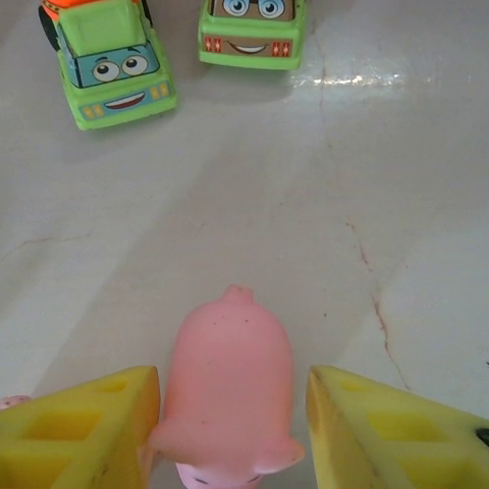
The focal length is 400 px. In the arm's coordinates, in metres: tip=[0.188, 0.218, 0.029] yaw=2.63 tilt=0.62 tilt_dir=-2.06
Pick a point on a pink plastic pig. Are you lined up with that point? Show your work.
Pink plastic pig: pixel (223, 430)
Spot straight below the gripper: (235, 387)
Error right in the picture ≈ -0.002 m
Error up in the picture ≈ -0.003 m
Picture right, in the arm's axes = (cos(yaw), sin(yaw)) = (cos(2.63), sin(2.63)) = (-0.872, 0.490)
Picture up, in the arm's axes = (-sin(yaw), cos(yaw)) = (-0.490, -0.872)
Move = error right · picture right + error up · picture up = -0.002 · (-0.872, 0.490) + (-0.003) · (-0.490, -0.872) = (0.003, 0.002) m
Goal = tip + move = (0.188, 0.218) + (0.003, 0.002) = (0.191, 0.220) m
Length of the move = √(0.003² + 0.002²) = 0.004 m
Lined up (within 0.02 m)? 0.004 < 0.02, so yes
